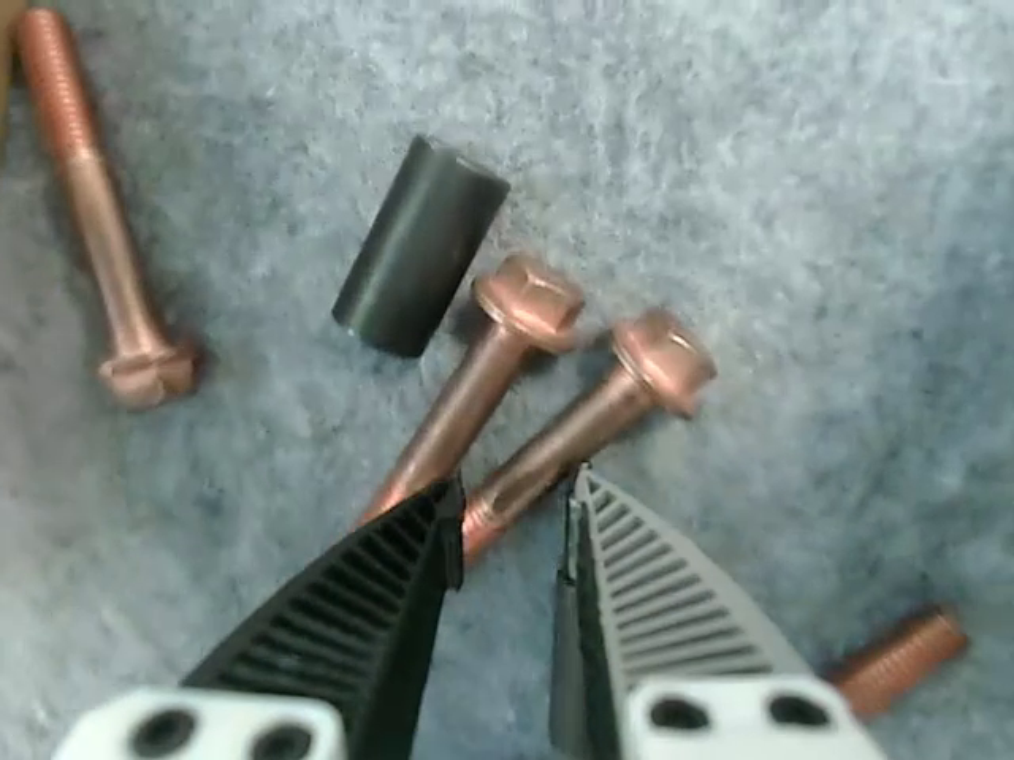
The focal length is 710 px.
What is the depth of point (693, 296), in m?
0.131
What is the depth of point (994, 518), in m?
0.127
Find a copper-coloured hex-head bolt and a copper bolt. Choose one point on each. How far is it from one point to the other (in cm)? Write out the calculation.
Copper-coloured hex-head bolt: at (663, 368), depth ≈ 11.9 cm
Copper bolt: at (878, 673), depth ≈ 12.7 cm
Gap in the image plane ≈ 6.7 cm
Depth gap = 12.7 − 11.9 = 0.8 cm
Distance = √(gap in the image plane² + depth gap²) = √(6.7² + 0.8²) = 6.7 cm
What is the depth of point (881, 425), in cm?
12.8
